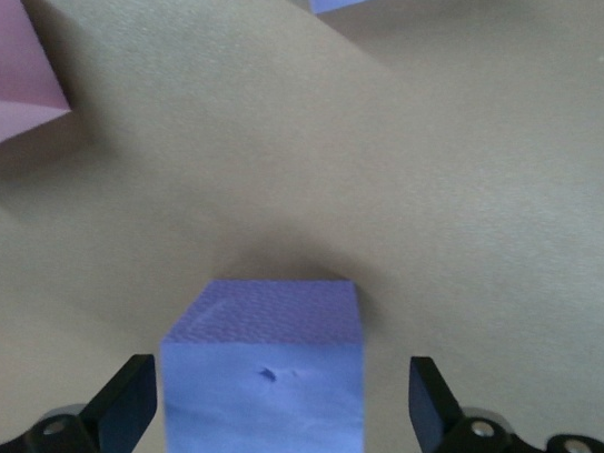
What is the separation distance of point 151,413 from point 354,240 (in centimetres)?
9.9

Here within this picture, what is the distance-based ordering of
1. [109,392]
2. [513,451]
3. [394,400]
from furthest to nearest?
[394,400] > [109,392] > [513,451]

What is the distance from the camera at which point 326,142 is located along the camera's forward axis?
0.566 ft

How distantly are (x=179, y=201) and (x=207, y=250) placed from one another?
2.3 cm

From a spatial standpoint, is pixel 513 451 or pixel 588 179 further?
pixel 588 179

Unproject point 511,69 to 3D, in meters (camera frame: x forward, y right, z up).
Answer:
(0.164, 0.081, 0.061)

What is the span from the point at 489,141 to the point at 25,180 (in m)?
0.193

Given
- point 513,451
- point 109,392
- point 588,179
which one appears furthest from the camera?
point 588,179

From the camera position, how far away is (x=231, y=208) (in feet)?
0.589

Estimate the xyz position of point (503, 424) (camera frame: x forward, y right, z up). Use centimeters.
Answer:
(10.7, 5.0, -5.0)

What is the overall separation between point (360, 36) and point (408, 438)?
0.173 m

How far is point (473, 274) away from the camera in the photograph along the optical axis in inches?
7.03

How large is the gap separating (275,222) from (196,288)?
45 millimetres

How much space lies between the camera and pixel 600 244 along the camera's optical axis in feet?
0.569

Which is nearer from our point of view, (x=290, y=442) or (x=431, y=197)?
(x=290, y=442)

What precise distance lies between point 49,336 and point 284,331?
12.6 centimetres

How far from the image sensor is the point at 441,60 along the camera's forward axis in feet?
0.541

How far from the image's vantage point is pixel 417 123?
169 millimetres

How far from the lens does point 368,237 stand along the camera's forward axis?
0.178 metres

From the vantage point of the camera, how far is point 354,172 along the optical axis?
174 millimetres

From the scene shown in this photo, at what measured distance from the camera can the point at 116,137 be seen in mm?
177

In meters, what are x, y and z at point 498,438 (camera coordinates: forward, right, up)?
(0.101, 0.046, -0.050)
